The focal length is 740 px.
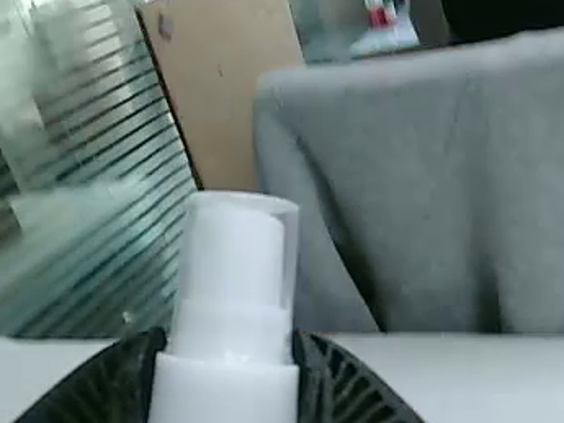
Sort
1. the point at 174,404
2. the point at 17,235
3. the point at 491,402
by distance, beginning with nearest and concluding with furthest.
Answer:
the point at 174,404 < the point at 491,402 < the point at 17,235

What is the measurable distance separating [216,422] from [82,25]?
3.369 feet

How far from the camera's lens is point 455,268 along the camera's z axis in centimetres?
55.8

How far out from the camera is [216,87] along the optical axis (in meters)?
1.025

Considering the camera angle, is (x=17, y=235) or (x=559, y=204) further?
(x=17, y=235)

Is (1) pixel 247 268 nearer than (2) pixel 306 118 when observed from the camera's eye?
Yes

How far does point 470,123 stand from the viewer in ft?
1.645

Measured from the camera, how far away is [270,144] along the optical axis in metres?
0.605

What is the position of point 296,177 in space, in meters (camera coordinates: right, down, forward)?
(0.012, -0.028, 0.604)

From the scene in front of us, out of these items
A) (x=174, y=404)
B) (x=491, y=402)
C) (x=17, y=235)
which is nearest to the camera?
(x=174, y=404)

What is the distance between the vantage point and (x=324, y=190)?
60.6 cm

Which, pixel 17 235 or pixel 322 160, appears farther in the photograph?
pixel 17 235

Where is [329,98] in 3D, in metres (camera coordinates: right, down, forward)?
(0.035, -0.084, 0.557)

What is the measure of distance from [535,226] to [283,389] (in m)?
0.424

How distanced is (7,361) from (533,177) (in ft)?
1.813

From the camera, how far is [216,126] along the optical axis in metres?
1.016

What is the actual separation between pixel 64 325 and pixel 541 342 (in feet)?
2.210

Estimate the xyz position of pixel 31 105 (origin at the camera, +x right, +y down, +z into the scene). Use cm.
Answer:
(-33.2, -14.1, 98.5)

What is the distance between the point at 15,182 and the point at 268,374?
90.5 cm

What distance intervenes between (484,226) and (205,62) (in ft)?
1.923

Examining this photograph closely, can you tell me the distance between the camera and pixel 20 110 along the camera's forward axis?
97.1cm

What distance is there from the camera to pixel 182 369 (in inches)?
4.70

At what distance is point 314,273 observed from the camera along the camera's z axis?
63.1 centimetres
